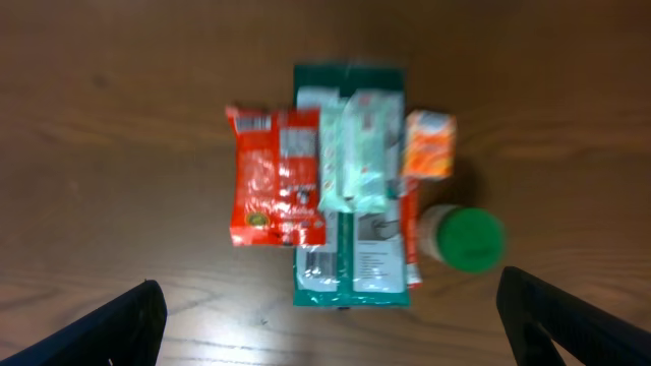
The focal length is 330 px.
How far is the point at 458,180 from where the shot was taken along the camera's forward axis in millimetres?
427

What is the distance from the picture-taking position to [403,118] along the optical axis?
42.2 centimetres

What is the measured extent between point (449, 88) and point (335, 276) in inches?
11.10

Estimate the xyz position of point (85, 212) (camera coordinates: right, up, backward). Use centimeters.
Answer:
(-29.2, -3.9, -40.4)

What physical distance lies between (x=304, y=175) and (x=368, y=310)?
189 mm

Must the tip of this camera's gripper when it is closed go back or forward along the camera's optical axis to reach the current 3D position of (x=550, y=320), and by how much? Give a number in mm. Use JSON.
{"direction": "back", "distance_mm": 22}

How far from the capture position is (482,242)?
333mm

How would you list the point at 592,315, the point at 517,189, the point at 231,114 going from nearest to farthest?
the point at 592,315 → the point at 231,114 → the point at 517,189

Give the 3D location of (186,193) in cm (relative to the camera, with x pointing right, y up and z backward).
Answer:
(-16.9, -1.5, -41.0)

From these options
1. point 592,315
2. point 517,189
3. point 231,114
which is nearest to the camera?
point 592,315

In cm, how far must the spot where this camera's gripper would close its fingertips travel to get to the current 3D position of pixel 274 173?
29.2

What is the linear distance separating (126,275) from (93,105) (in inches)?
8.51

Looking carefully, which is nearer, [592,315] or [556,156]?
[592,315]

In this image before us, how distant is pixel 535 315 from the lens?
3.08 inches

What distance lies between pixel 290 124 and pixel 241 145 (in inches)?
2.45

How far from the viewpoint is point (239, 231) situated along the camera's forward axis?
38.7 cm

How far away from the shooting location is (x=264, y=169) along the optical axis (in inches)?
14.91

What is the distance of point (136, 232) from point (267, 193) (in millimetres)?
175

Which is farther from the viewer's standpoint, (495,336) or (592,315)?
(495,336)

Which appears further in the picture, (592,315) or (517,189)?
(517,189)

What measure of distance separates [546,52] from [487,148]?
15.8 cm

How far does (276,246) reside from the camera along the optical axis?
1.351ft

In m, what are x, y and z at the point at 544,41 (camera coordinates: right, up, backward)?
(0.301, 0.190, -0.443)

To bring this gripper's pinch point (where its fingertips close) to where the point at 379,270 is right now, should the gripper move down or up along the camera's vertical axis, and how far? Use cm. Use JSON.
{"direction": "down", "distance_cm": 7.1}

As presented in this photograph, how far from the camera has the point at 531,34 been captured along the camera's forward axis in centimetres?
44.2

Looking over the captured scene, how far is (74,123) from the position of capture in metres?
0.408

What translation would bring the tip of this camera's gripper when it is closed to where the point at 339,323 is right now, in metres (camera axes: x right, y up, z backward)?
(0.021, -0.143, -0.316)
